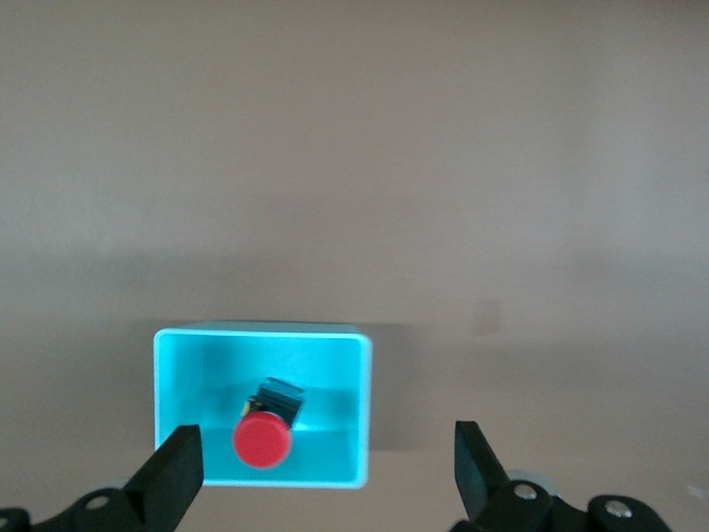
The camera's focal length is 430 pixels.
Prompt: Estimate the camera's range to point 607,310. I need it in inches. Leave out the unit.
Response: 14.3

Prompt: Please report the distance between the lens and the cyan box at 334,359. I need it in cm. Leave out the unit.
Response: 36.4

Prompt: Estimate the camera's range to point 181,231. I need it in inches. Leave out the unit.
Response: 14.0

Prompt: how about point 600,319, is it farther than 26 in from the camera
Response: no

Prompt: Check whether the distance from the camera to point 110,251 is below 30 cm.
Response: no

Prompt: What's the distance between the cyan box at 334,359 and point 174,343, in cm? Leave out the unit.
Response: 12.7

